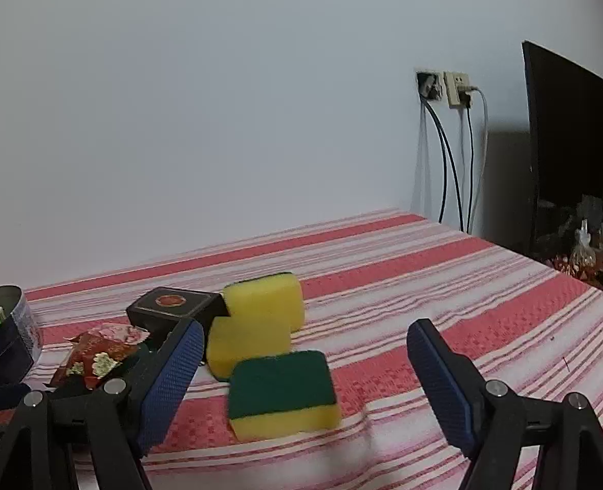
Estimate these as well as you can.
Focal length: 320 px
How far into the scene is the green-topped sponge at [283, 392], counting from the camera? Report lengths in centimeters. 20.3
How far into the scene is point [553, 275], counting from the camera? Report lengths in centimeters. 35.0
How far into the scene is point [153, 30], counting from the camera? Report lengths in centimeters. 42.9
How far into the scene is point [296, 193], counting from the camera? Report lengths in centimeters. 61.2
